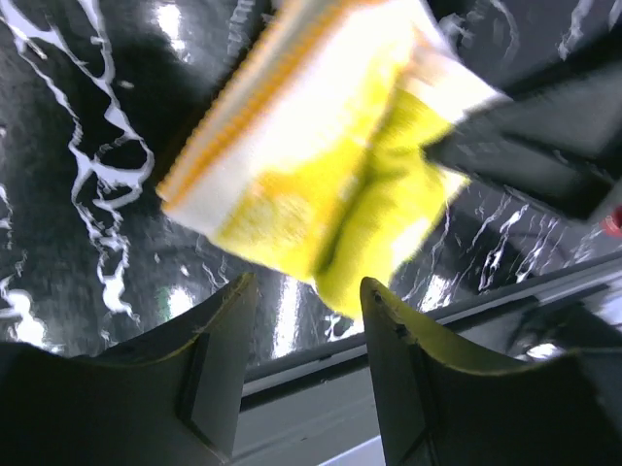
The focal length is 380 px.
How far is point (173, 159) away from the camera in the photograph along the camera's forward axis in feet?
0.485

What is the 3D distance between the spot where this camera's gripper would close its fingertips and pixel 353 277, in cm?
3.4

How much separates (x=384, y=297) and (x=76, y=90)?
0.390 ft

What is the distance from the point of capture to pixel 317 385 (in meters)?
0.283

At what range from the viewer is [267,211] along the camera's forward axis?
6.14 inches

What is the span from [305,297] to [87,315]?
0.113 metres

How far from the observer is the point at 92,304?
0.533 ft

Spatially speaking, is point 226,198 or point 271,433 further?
point 271,433

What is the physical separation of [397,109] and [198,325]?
0.121 meters

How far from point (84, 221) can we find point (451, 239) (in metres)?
0.227

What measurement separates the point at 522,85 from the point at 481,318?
262 millimetres

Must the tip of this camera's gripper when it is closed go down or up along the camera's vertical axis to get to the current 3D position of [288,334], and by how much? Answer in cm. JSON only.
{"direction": "down", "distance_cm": 4.2}

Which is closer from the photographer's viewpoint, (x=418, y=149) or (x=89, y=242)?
(x=89, y=242)

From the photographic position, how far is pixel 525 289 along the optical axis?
0.387 metres

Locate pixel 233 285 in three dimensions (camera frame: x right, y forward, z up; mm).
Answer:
(-26, 128, -17)

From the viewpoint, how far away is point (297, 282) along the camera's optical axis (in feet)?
0.714

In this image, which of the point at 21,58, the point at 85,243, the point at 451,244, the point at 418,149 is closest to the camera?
the point at 21,58

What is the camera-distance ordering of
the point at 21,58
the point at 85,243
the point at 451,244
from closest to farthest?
the point at 21,58 → the point at 85,243 → the point at 451,244

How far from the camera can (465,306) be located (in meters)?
0.339

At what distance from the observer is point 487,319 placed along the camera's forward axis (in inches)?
14.84

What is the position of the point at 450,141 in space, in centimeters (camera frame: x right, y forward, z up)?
(6.1, 16.7, 4.2)

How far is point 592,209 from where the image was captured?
0.504ft

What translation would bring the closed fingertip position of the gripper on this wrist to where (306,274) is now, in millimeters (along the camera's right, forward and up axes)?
(-1, 37, 1)

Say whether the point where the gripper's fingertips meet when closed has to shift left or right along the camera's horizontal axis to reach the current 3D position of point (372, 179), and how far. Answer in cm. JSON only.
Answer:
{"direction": "right", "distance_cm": 2.9}

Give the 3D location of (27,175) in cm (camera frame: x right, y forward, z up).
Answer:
(-9.6, 12.7, 2.1)

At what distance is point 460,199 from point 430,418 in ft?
0.693

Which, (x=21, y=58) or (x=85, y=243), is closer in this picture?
(x=21, y=58)
